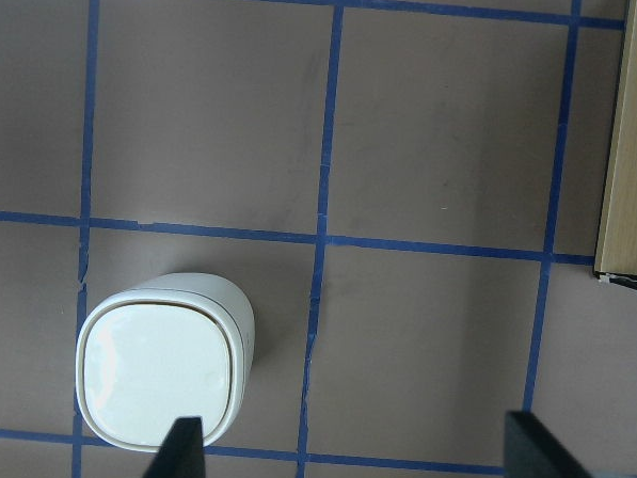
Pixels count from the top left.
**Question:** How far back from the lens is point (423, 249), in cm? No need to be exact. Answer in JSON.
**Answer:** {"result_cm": 51}

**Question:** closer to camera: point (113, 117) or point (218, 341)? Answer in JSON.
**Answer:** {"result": "point (218, 341)"}

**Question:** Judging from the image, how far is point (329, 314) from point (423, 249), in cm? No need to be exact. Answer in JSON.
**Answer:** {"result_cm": 12}

